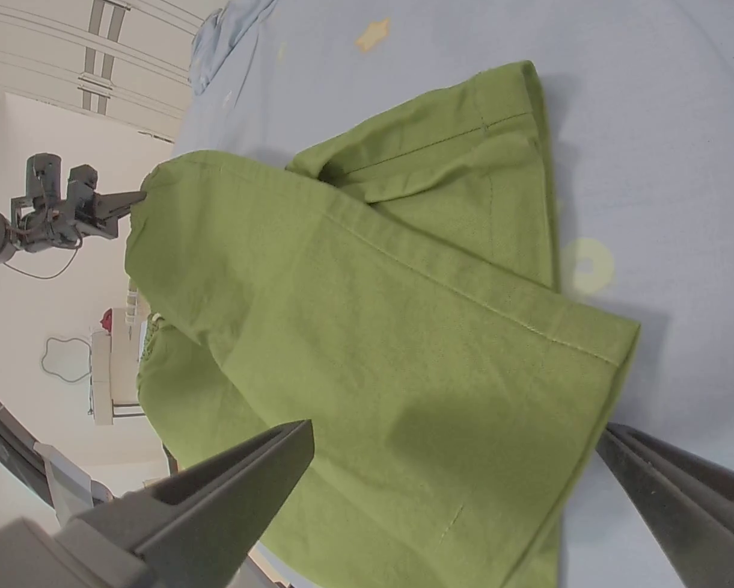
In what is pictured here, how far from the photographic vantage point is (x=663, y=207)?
6.3 cm

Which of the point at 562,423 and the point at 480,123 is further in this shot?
the point at 480,123

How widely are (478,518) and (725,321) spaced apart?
0.310 feet

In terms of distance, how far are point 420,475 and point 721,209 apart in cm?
13.0

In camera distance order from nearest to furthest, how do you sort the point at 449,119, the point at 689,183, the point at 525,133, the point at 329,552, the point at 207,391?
the point at 689,183 < the point at 525,133 < the point at 449,119 < the point at 329,552 < the point at 207,391

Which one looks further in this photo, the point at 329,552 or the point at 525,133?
the point at 329,552

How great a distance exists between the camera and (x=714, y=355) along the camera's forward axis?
50 mm

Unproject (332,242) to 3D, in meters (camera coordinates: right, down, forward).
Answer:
(-0.017, -0.024, 0.153)

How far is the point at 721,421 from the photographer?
0.151 ft

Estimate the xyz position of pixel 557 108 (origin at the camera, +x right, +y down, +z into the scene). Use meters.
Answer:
(0.068, -0.070, 0.090)

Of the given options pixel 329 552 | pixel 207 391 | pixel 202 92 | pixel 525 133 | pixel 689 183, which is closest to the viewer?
pixel 689 183

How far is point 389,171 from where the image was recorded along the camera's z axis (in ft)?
0.470

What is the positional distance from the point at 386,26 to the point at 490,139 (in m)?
0.163

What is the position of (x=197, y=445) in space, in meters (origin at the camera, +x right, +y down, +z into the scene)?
(-0.148, 0.125, 0.246)

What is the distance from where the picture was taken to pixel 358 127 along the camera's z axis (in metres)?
0.147

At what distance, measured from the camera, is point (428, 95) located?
4.62 inches

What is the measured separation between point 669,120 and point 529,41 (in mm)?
74

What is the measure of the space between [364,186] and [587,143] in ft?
0.343

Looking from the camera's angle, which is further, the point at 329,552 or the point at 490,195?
the point at 329,552

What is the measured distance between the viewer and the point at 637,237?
6.9 cm

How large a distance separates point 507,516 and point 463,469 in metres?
0.020

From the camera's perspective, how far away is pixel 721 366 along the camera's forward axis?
0.157ft

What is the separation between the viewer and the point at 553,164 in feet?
0.295
